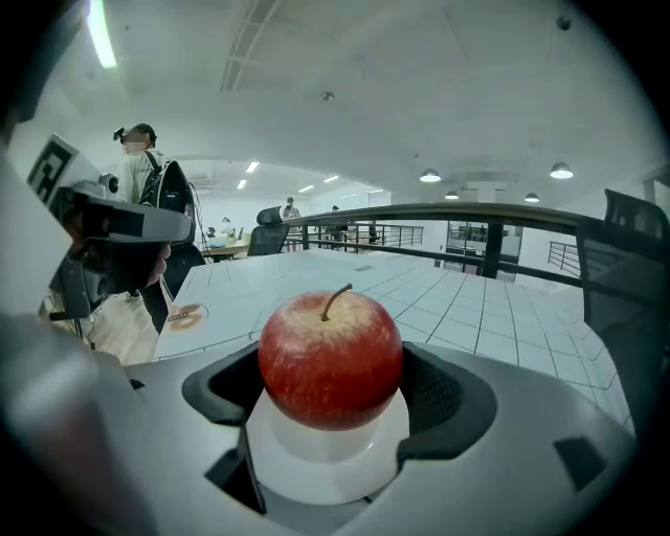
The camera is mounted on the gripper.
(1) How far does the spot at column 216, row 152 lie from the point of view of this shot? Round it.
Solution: About 1.9 m.
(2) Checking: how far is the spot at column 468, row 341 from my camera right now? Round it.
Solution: About 0.2 m.
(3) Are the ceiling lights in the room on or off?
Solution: They are on.
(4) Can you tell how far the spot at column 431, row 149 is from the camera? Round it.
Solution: About 3.4 m.
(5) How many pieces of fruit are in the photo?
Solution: There is one piece of fruit.
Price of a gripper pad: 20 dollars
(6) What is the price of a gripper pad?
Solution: 20 dollars
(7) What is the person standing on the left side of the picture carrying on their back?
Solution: The person is carrying a backpack.
